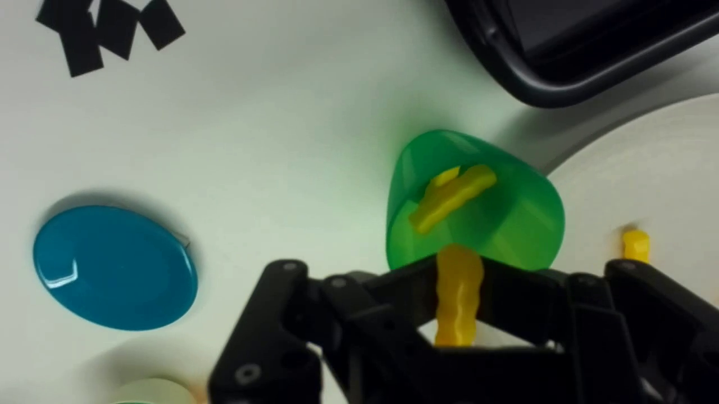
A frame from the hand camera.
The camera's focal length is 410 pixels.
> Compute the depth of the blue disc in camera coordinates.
26.3 cm.
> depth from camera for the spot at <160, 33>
20.5 cm.
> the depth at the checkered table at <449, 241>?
I can't answer that: there isn't a checkered table in the photo.
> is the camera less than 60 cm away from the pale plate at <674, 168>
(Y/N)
Y.
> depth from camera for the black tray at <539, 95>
19.8 cm.
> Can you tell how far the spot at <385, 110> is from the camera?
22.8 cm.
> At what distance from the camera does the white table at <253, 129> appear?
23.0 cm.
